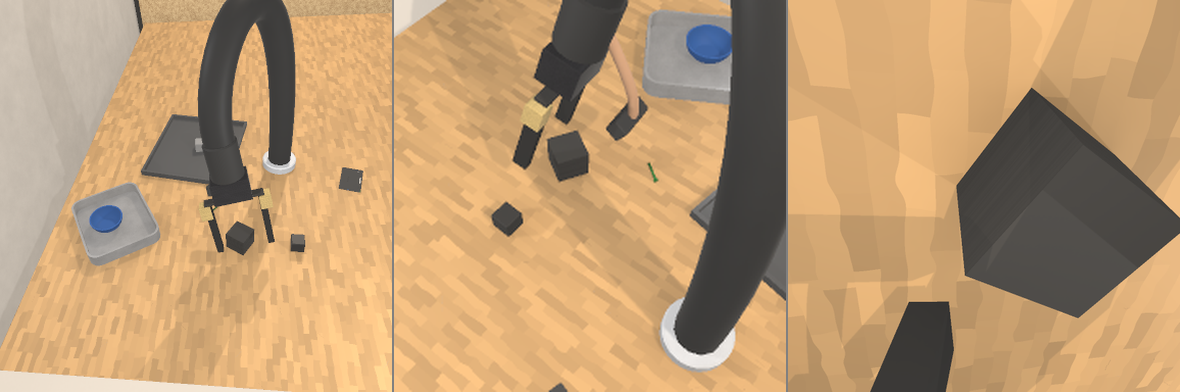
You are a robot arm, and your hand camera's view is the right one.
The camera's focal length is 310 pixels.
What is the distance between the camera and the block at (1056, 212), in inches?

It's roughly 3.1 inches from the lens.

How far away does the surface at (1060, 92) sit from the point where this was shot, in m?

Maybe 0.109 metres.

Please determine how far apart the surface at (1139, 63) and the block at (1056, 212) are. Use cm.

Around 6.8 centimetres, point to point.

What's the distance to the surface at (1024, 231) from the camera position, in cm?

It's roughly 8.0 centimetres from the lens.

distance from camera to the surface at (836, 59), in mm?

Maybe 96 millimetres.

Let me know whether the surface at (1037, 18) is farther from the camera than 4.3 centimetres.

yes

